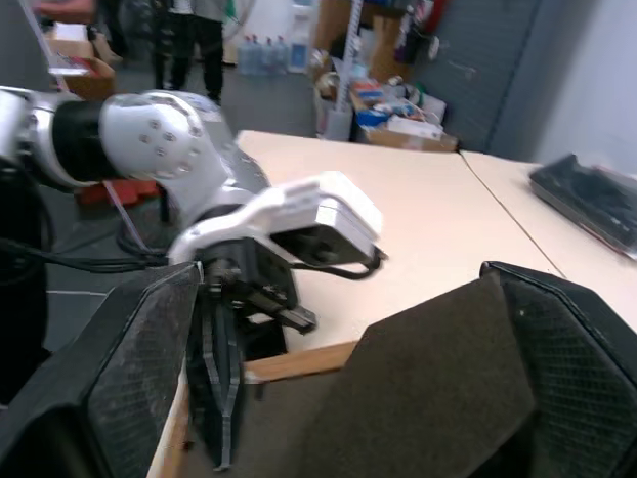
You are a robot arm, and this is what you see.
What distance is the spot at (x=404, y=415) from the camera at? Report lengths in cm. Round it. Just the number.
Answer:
11
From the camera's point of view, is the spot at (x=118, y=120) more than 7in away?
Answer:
yep
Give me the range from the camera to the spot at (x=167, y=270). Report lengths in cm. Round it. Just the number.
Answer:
9
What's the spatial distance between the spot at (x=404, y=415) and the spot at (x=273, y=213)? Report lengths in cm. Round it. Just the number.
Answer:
12
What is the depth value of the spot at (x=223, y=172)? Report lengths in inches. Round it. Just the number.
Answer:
10
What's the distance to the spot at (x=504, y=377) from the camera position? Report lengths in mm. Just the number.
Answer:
89
